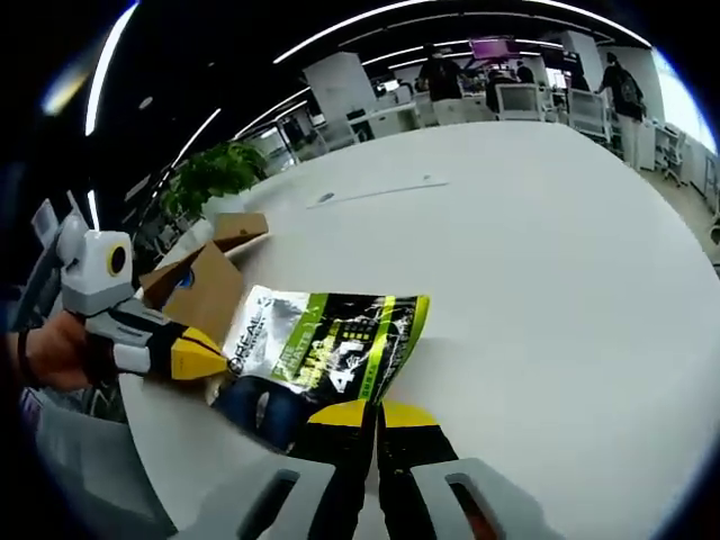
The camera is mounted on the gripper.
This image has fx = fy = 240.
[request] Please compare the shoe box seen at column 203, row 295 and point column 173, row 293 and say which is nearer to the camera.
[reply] Point column 173, row 293
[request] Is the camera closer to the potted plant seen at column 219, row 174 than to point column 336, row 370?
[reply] No
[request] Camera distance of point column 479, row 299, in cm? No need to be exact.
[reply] ~18 centimeters
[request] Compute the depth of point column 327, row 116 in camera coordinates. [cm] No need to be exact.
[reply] ~426 centimeters
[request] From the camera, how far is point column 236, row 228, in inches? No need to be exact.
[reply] ~13 inches
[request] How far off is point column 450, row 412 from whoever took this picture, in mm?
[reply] ~126 millimeters
